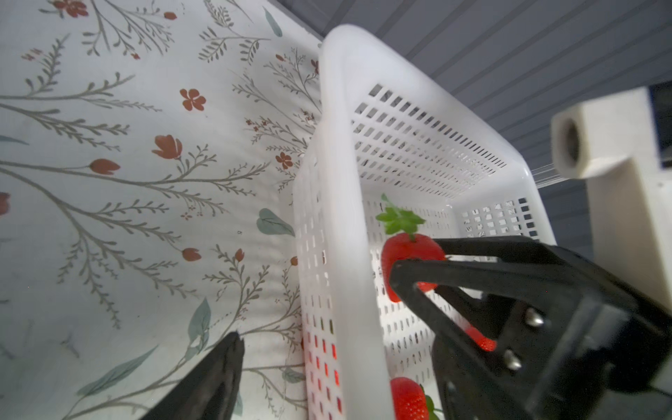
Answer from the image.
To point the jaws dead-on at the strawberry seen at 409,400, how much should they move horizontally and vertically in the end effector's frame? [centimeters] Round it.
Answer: 5 cm to the right, 10 cm down
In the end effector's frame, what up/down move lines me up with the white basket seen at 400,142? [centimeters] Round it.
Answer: 4 cm up
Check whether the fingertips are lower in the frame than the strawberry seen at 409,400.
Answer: no
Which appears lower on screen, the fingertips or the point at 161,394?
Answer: the point at 161,394
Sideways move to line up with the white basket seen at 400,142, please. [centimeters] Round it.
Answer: 6 cm to the right
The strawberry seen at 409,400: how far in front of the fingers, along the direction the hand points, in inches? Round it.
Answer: 1 in
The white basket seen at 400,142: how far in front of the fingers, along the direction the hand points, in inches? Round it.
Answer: 6 in
